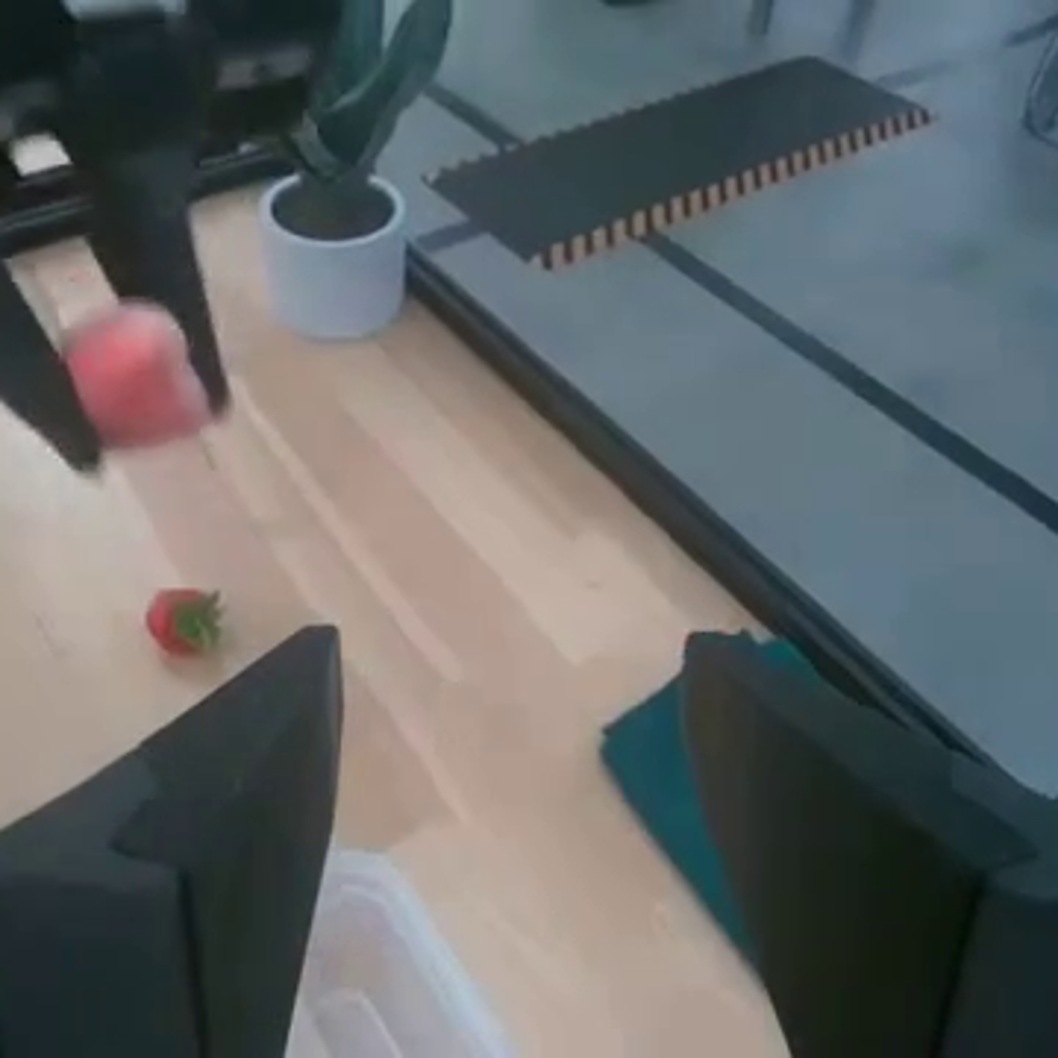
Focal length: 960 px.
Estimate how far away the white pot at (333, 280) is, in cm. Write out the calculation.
Real size ≈ 9.0 cm
Edge pixels: (265, 257), (404, 257)
Apparent size = 404 − 265 = 139 px
Distance = focal length × real size ÷ apparent size = 960 × 9.0 ÷ 139 = 62.2 cm
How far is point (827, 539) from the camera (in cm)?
172.6
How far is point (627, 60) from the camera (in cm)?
306.5
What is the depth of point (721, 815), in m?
0.095
